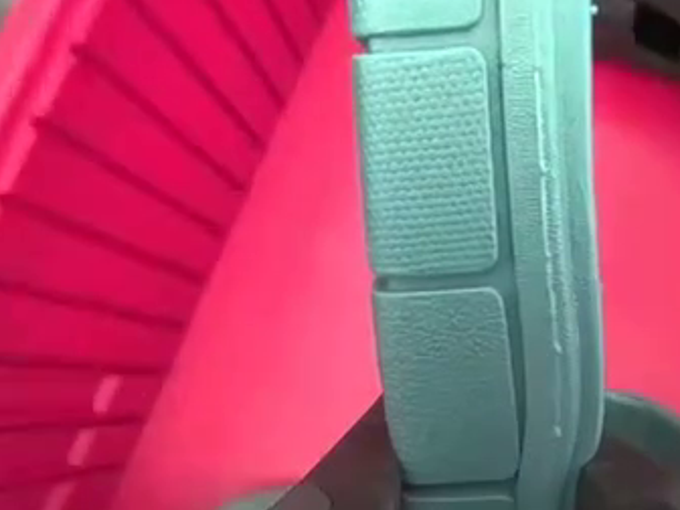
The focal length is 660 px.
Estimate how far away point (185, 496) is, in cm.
40.5
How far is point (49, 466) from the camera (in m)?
0.332
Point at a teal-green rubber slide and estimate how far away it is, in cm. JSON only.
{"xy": [468, 3], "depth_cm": 7.3}
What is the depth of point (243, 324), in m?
0.418
